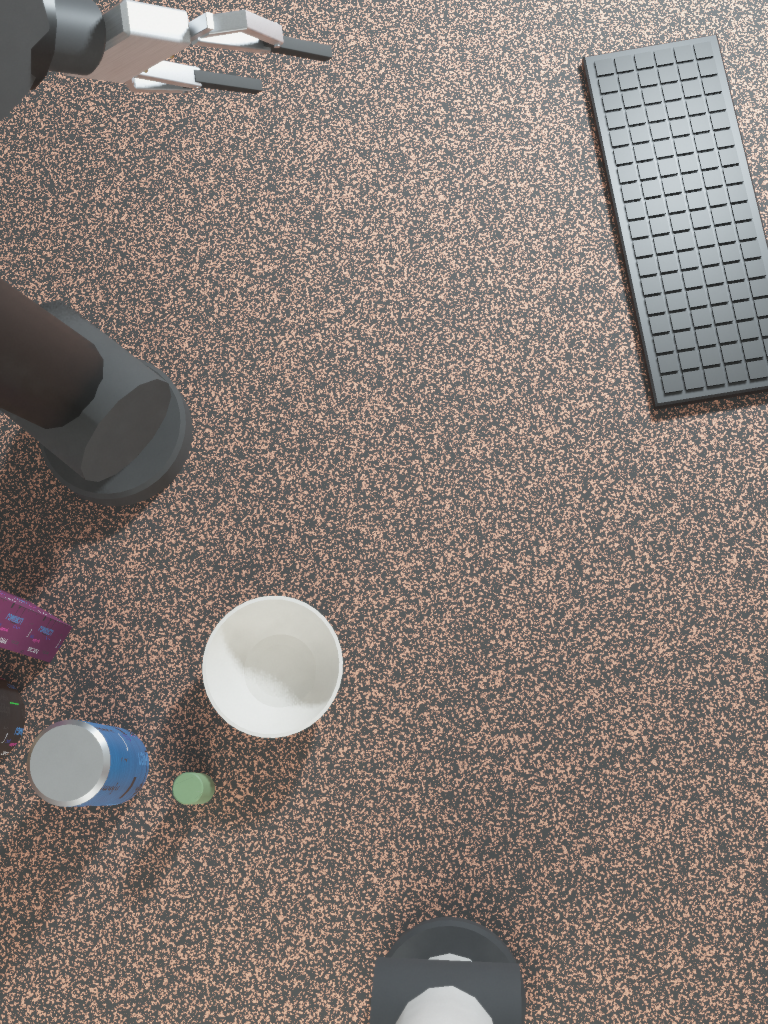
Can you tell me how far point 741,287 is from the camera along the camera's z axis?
1.074 m

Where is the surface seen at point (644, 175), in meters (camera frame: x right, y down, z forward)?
(0.242, -0.313, 1.106)

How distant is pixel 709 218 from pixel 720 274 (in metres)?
0.056

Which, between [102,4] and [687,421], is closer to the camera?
[687,421]

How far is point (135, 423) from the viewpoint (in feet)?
3.186

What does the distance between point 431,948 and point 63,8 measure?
29.11 inches

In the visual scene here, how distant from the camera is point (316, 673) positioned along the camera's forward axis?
1033 mm

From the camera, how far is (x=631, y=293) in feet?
3.570

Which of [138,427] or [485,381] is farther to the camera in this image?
[485,381]

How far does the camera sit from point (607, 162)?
1.115 meters

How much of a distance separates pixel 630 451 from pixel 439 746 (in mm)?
312

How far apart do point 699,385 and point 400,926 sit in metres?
0.533

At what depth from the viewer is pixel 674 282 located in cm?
108.0

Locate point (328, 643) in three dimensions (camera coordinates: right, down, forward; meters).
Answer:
(-0.048, 0.113, 1.019)

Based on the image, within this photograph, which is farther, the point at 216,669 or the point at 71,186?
the point at 71,186

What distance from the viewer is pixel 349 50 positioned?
3.865ft

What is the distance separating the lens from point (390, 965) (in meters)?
0.817

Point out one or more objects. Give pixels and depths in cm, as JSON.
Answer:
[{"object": "keyboard", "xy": [684, 218], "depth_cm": 109.3}, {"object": "can", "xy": [86, 764], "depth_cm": 91.3}]
